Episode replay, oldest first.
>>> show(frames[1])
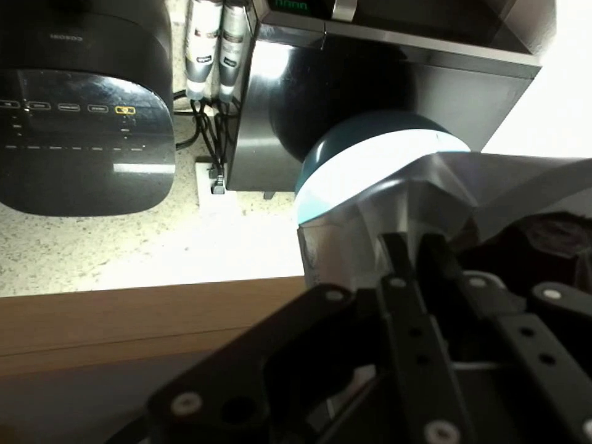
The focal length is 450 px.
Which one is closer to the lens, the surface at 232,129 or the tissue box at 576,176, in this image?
the tissue box at 576,176
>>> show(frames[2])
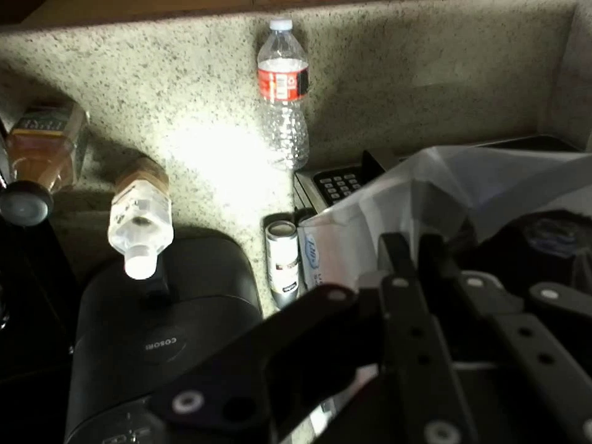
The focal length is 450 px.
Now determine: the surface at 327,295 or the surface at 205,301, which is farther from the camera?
The surface at 205,301, by depth.
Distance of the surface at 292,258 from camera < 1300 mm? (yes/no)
yes
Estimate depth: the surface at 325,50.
Estimated at 632 mm.
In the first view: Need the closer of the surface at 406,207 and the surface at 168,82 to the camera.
The surface at 406,207.
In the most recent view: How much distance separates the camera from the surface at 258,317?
Roughly 629 mm.
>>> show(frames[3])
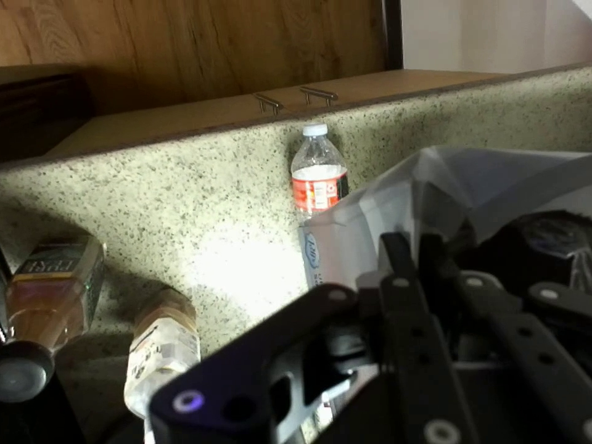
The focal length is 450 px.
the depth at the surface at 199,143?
About 517 mm.
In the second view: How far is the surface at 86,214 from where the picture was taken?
The surface at 86,214 sits about 663 mm away.
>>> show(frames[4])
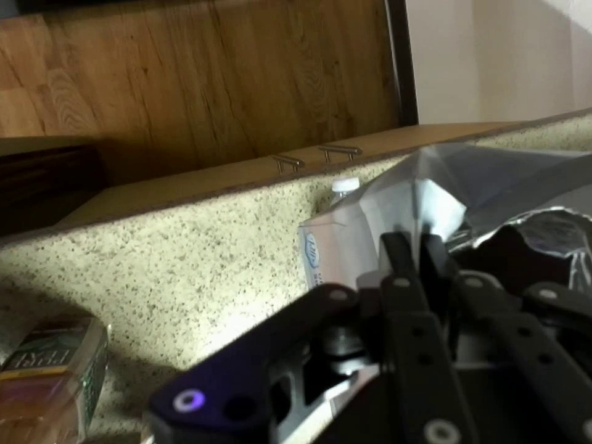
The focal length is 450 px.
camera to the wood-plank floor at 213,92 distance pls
Approximately 1248 mm.
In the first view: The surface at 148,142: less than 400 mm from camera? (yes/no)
no
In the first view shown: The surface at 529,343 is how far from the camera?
91 mm from the camera.
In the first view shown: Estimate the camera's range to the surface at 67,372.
It's about 364 mm away.
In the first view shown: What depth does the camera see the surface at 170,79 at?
Roughly 682 mm.
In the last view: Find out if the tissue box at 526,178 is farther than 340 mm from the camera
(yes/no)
no
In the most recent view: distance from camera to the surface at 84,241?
Approximately 445 mm.
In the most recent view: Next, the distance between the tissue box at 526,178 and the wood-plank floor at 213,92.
Just about 1179 mm.
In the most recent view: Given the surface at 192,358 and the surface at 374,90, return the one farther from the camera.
I think the surface at 374,90.
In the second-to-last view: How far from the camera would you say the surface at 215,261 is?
Approximately 559 mm.
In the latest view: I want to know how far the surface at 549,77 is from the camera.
I'd say 794 mm.
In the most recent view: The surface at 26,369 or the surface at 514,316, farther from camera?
Looks like the surface at 26,369.
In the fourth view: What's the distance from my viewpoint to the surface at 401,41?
Close to 1278 mm.
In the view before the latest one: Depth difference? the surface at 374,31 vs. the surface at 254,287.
By about 777 mm.
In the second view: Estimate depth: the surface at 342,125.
That's 698 mm.
